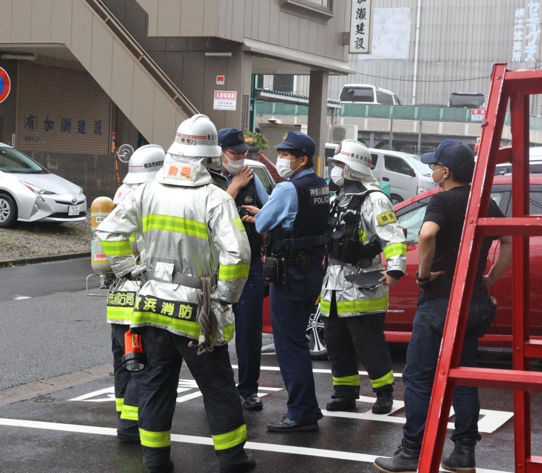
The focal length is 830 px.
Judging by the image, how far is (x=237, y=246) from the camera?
4191 millimetres

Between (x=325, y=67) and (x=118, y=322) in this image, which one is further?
(x=325, y=67)

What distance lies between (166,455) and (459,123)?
38.6 m

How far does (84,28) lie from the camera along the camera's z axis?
18500 millimetres

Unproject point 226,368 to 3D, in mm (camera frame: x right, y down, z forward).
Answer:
(-235, 694, 4367)

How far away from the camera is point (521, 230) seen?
259 centimetres

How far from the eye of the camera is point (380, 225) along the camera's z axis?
5516 mm

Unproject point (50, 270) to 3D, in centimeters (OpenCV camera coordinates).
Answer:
(-340, 53, 1284)

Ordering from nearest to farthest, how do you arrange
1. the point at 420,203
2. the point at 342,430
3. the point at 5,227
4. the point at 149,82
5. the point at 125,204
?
1. the point at 125,204
2. the point at 342,430
3. the point at 420,203
4. the point at 5,227
5. the point at 149,82

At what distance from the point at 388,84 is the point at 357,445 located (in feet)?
190

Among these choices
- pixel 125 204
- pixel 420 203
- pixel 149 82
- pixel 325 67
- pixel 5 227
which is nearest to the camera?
pixel 125 204

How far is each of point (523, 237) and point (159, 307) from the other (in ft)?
6.14

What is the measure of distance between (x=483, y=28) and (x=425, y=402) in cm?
5879

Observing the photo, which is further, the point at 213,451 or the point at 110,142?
the point at 110,142

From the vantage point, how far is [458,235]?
15.0 ft

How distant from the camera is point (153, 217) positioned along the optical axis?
436 centimetres

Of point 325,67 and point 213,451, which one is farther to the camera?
point 325,67

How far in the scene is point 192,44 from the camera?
19.9 metres

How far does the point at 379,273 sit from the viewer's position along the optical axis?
18.7ft

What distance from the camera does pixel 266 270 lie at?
208 inches

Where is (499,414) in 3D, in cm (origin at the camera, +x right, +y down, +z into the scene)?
(159, 123, 577)

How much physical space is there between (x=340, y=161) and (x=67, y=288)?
6564 mm

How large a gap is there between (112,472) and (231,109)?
14.5m
